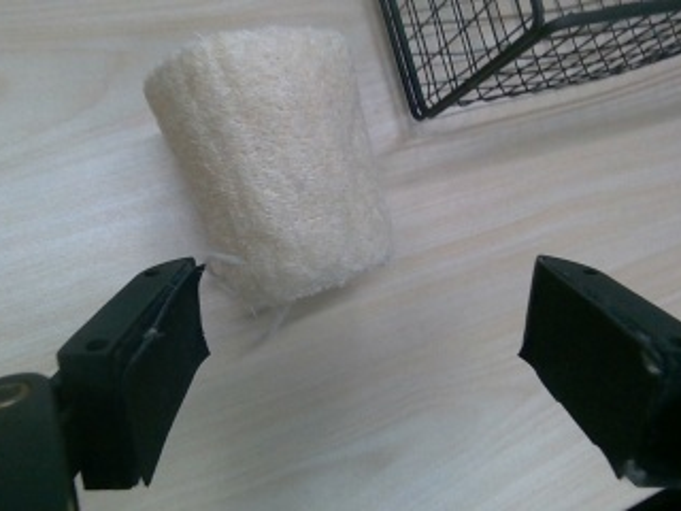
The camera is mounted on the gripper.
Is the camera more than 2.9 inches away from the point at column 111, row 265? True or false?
True.
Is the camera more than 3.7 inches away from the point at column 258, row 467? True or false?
True.
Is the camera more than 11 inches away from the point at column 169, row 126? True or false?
False.
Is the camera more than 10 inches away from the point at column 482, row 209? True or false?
False.
